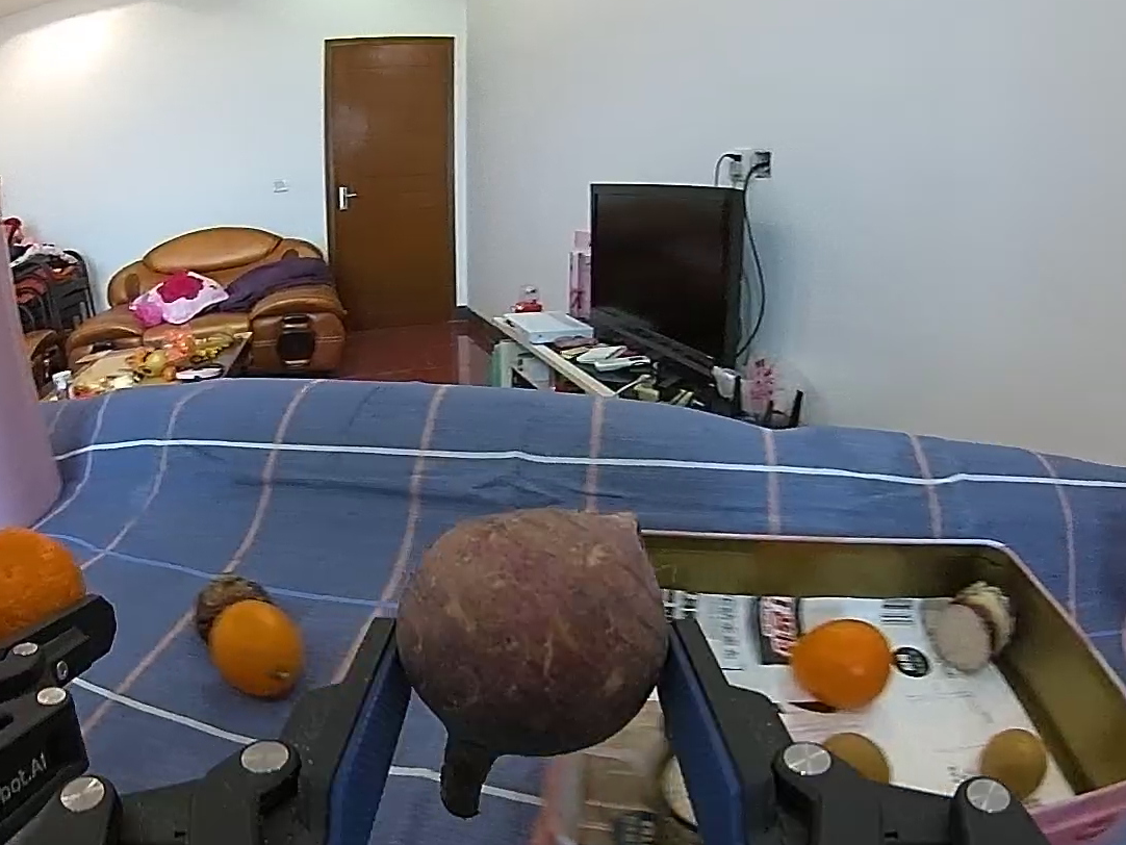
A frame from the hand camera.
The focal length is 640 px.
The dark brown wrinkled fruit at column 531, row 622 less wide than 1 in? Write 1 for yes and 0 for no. 0
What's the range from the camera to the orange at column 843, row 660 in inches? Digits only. 8.2
